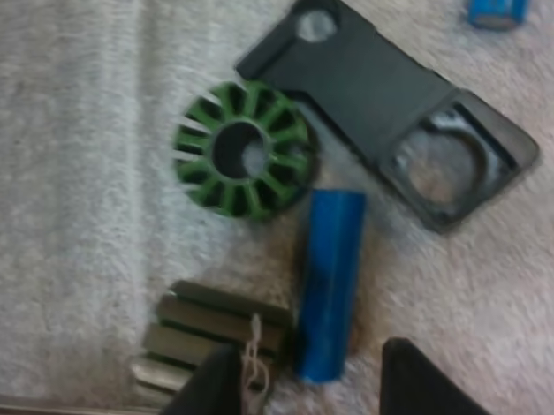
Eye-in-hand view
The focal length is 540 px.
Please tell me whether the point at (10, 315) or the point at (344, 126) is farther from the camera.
the point at (10, 315)
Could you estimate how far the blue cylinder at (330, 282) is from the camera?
6.6 inches
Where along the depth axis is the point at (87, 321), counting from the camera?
7.8 inches
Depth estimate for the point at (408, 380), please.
3.7 inches
